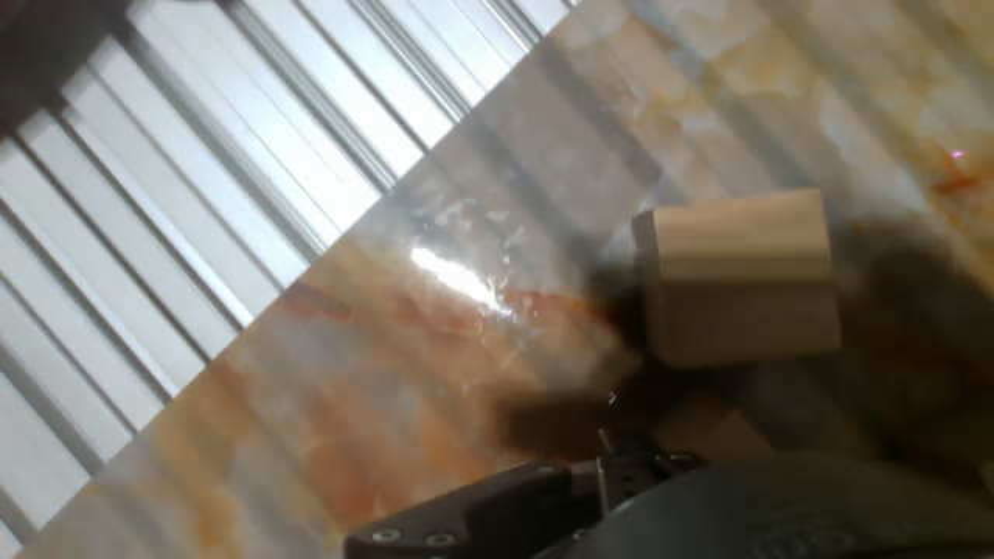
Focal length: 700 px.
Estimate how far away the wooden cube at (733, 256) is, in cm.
25.2
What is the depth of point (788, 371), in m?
0.31
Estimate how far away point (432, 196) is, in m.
0.32
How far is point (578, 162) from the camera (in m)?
0.31
